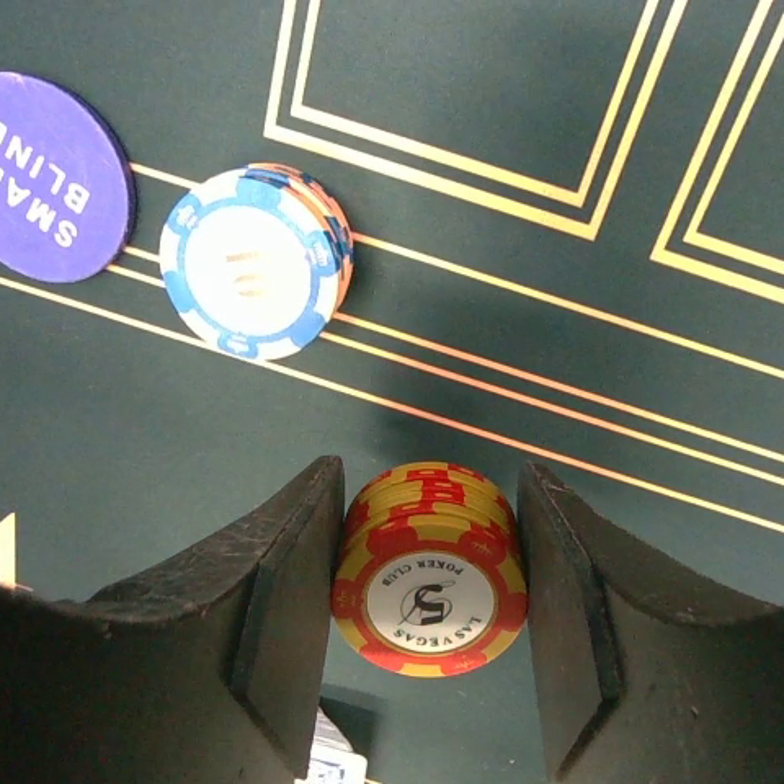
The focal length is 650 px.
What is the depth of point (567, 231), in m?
0.145
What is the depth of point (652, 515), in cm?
17.3
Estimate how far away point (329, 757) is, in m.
0.202
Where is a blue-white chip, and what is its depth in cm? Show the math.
Pixel: (249, 262)
Opposite edges: (187, 195), (309, 340)
Span in the image = sqrt((309 - 187)^2 + (340 - 195)^2) = 189 px
Physical span: about 3.9 cm
Distance = focal length * physical span / span in the image = 650 * 3.9 / 189 = 13.4 cm
